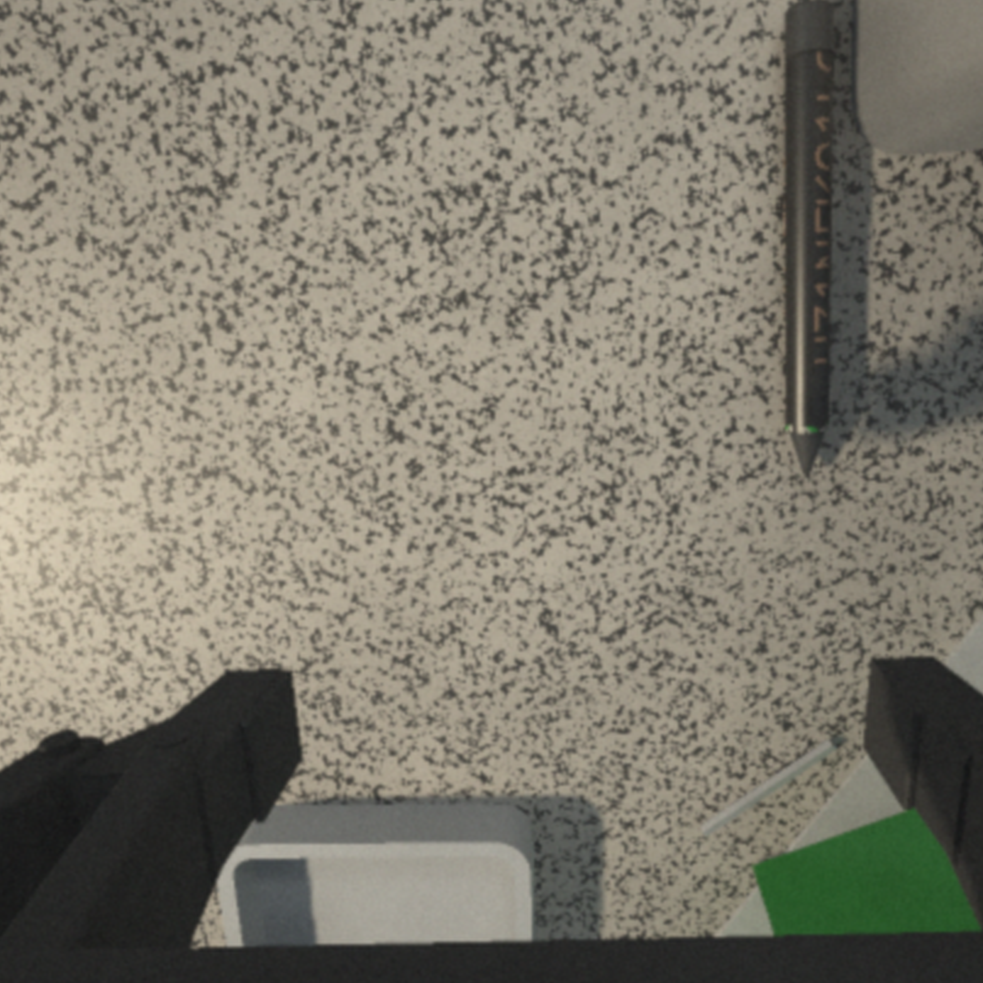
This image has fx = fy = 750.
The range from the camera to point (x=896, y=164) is 20.3 centimetres.
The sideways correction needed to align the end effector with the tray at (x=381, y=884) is 6.8 centimetres to the left.
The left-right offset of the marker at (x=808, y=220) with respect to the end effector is 6.0 centimetres to the right.
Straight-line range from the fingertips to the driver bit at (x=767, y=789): 14.7 centimetres.
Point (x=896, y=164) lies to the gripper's right.
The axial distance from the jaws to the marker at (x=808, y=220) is 9.0 centimetres.
